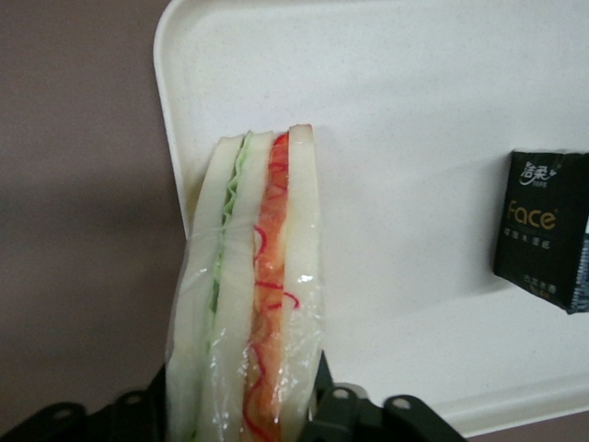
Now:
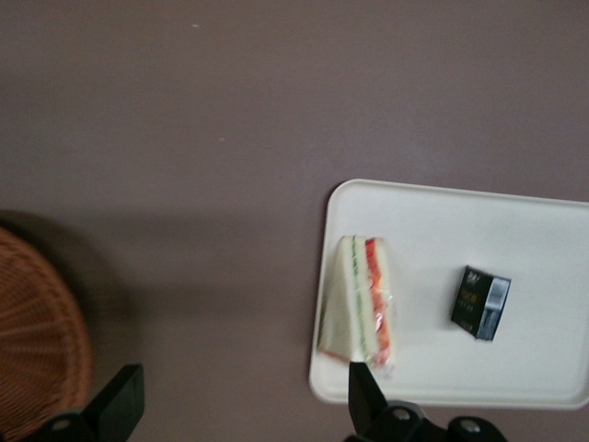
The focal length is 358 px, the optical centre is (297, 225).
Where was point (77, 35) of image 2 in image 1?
out of view
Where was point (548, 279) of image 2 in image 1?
out of view
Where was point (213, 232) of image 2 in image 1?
out of view
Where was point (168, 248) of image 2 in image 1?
out of view
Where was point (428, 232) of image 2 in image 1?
[418, 92]
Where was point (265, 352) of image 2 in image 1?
hidden
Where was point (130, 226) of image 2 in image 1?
out of view
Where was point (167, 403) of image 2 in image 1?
out of view
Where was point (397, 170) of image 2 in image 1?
out of view
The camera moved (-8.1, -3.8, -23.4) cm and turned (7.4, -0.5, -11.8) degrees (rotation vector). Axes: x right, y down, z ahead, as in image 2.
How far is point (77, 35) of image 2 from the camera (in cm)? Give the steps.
In image 1: out of view, so can't triangulate
Depth ≈ 36.9 cm
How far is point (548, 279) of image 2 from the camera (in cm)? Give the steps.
In image 1: out of view, so can't triangulate
Depth ≈ 44.6 cm
